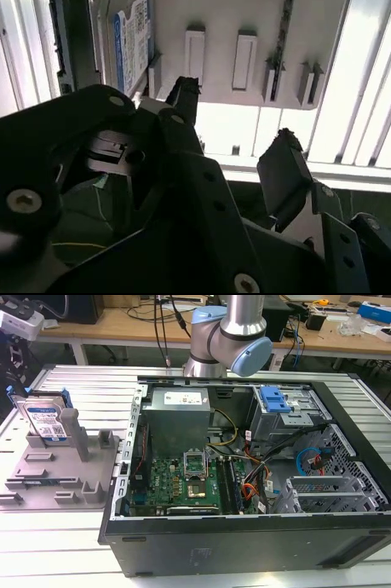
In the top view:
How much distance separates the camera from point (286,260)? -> about 8.2cm
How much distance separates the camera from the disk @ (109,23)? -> about 19.0cm
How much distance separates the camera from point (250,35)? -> about 29.8cm
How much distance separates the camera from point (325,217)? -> about 9.9cm
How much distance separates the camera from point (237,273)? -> about 6.5cm
